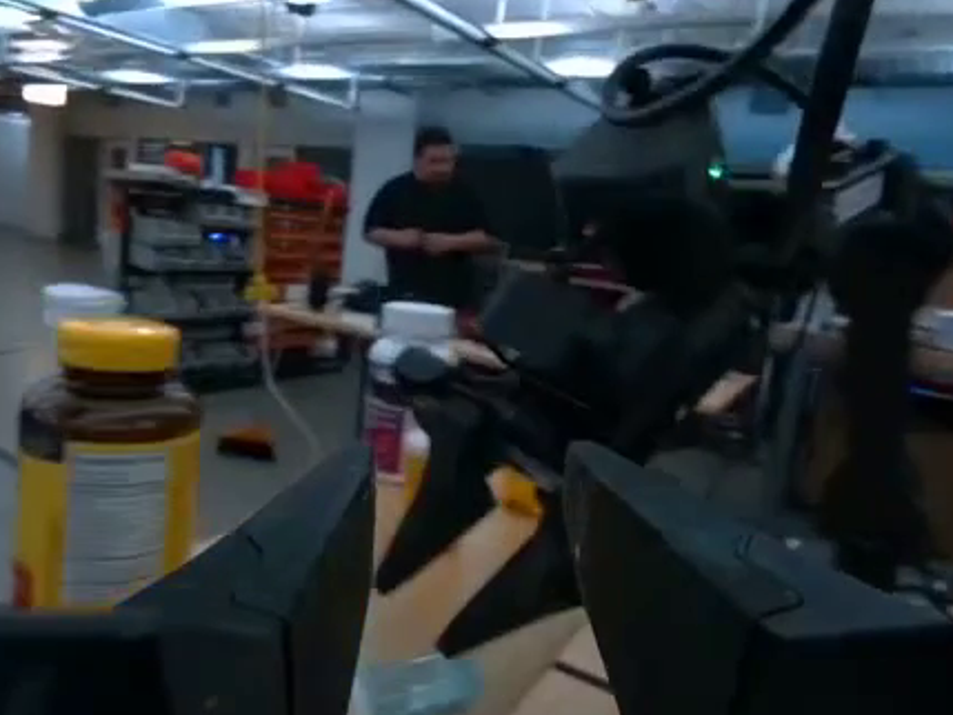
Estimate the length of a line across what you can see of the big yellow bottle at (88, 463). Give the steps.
Physical size ≈ 6.5 cm
Edge pixels: (21, 460), (196, 468)
Apparent size = √((196 - 21)² + (468 - 460)²) = 175 px
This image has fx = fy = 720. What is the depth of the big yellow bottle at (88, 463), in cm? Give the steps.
Distance from the camera = focal length × physical size / apparent size = 720 × 6.5 / 175 = 26.7 cm
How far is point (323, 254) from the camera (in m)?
4.631
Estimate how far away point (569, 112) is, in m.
5.421
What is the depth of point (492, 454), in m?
0.321
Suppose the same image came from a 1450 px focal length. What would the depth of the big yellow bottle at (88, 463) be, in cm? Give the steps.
Distance from the camera = focal length × physical size / apparent size = 1450 × 6.5 / 175 = 53.9 cm
